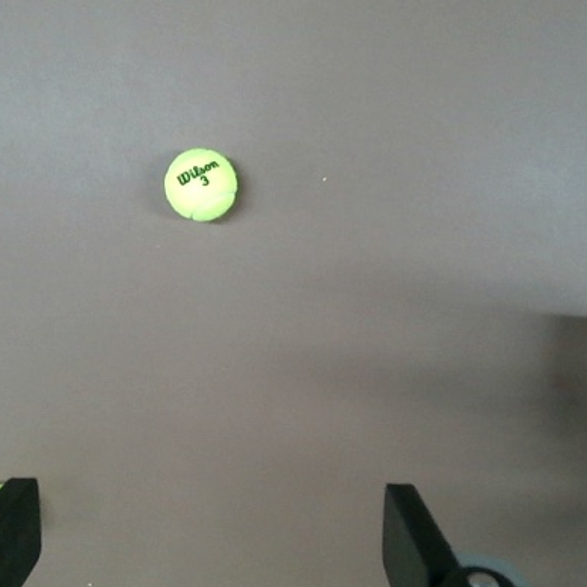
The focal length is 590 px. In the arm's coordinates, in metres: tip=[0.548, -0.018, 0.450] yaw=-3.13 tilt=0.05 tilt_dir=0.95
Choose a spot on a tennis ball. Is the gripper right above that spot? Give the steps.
Tennis ball: pixel (199, 181)
Where the gripper would land: (251, 299)
Offset right in the picture ~ -0.044 m
Offset up in the picture ~ 0.119 m
Picture right, in the arm's axes = (cos(yaw), sin(yaw)) = (cos(-3.13), sin(-3.13)) = (-1.000, -0.012)
Picture up, in the arm's axes = (-sin(yaw), cos(yaw)) = (0.012, -1.000)
Move = offset right * picture right + offset up * picture up = -0.044 * (-1.000, -0.012) + 0.119 * (0.012, -1.000) = (0.045, -0.118) m
Target = tip + move = (0.548, -0.018) + (0.045, -0.118) = (0.593, -0.136) m
Distance to move = sqrt(0.045**2 + (-0.118)**2) = 0.126 m
Lined up (within 0.02 m)? 0.126 >= 0.02, so no
